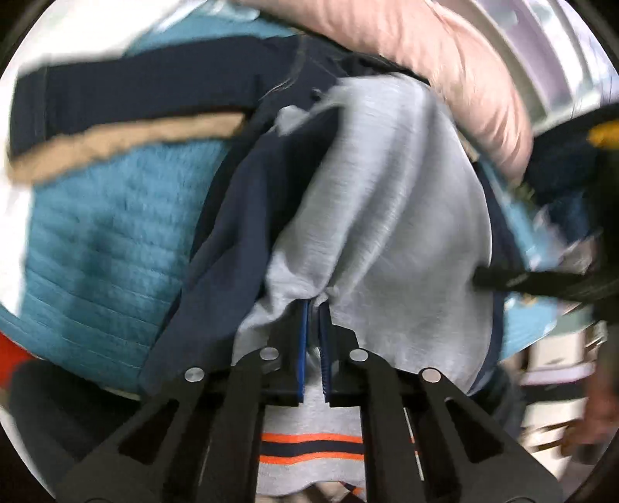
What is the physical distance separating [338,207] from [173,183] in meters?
0.145

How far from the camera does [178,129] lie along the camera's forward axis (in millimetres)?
170

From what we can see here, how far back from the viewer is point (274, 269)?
12.0 cm

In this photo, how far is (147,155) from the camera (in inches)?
6.40

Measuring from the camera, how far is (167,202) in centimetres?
16.5

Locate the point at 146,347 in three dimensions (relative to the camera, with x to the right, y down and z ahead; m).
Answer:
(-0.120, 0.070, 0.135)

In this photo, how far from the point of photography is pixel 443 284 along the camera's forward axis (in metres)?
0.142

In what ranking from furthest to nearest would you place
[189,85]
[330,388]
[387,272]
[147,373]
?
[189,85] → [387,272] → [147,373] → [330,388]

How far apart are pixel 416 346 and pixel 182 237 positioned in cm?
18.5

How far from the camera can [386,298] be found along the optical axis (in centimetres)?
13.8

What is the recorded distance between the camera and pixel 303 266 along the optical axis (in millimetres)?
118

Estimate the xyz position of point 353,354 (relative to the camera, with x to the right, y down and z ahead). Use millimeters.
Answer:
(15, 34, 74)

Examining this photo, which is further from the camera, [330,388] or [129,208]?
[129,208]

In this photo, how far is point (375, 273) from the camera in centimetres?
13.6

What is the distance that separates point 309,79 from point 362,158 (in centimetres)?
22.8

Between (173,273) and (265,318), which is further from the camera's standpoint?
(173,273)

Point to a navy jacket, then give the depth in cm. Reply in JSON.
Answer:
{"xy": [240, 216], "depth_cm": 12.2}

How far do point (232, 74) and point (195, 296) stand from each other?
225 mm
